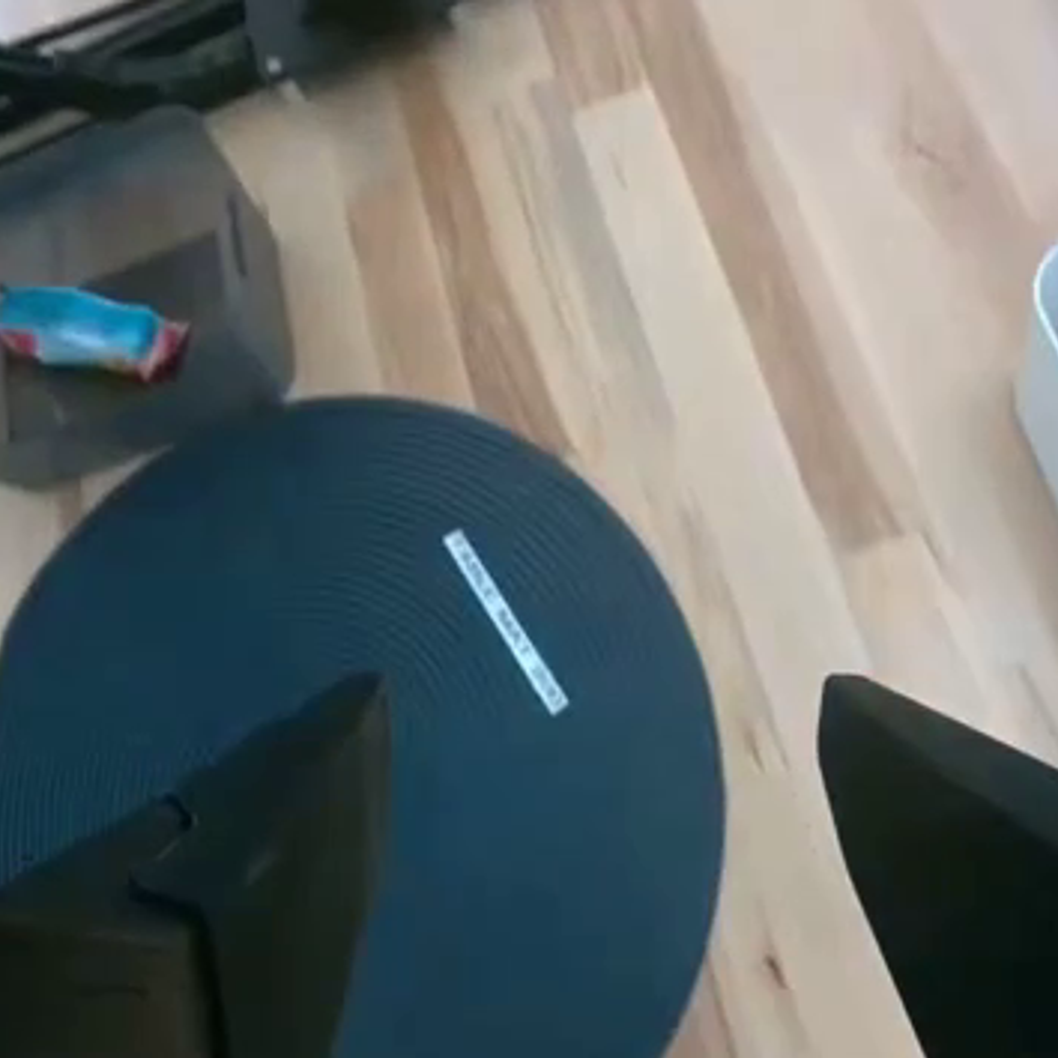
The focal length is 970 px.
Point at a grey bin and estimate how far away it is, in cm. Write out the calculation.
Position in the image: (115, 213)
Opposite edges: (10, 162), (119, 459)
Size in pixels = sqrt((119 - 10)^2 + (459 - 162)^2) = 316 px
Actual size ≈ 17.8 cm
Depth = focal length * actual size / size in pixels = 970 * 17.8 / 316 = 54.6 cm
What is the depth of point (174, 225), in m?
0.552
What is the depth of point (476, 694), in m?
0.432
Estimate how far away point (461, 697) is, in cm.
43.4
